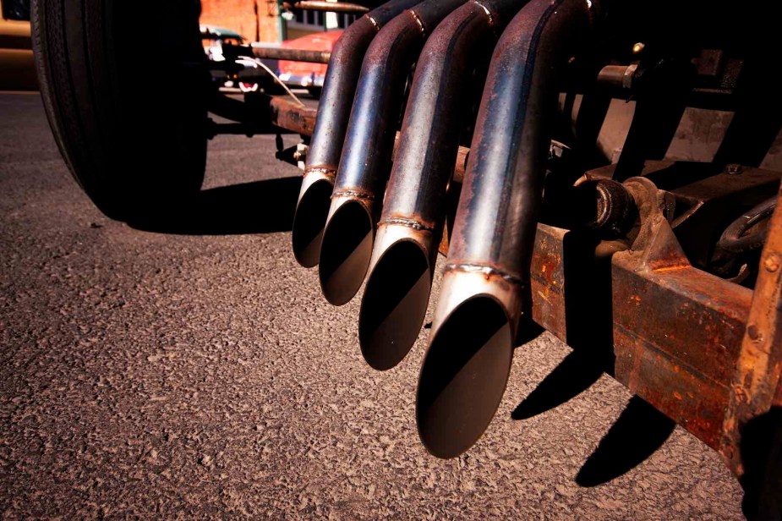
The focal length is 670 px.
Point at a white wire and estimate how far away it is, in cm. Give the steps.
Position in the image: (281, 83)
Endpoints: (259, 61), (304, 106)
Apparent size = sqrt((304 - 259)**2 + (106 - 61)**2) = 64 px
Actual size ~ 11.0 cm
Distance = focal length * actual size / apparent size = 670 * 11.0 / 64 = 115.2 cm
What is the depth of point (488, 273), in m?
0.597
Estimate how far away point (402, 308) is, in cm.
68.2
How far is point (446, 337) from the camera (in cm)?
60.9
